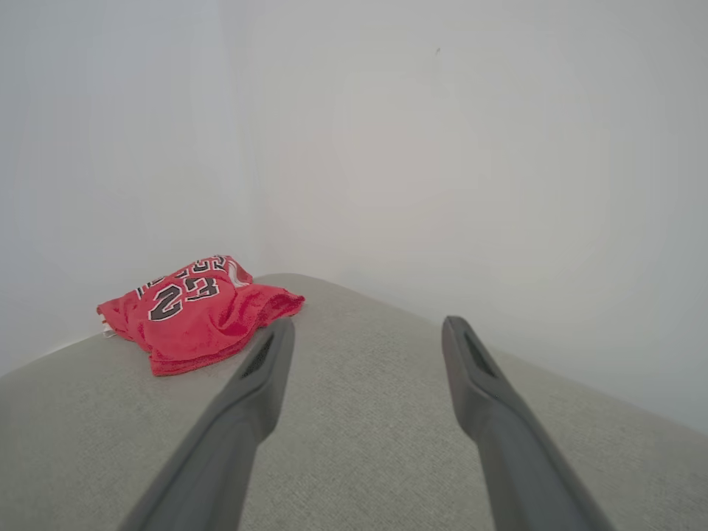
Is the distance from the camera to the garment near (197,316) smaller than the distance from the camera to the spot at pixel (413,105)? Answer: Yep
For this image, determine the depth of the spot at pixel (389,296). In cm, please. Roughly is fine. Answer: 71
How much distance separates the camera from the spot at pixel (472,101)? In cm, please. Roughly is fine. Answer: 50
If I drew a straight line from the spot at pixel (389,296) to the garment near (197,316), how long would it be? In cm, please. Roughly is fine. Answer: 37
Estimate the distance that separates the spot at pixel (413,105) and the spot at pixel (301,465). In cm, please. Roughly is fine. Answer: 50
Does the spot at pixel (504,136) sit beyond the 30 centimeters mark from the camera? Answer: Yep
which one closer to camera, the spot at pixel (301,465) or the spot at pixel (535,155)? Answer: spot at pixel (301,465)
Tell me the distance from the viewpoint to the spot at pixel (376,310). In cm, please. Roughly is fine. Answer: 52
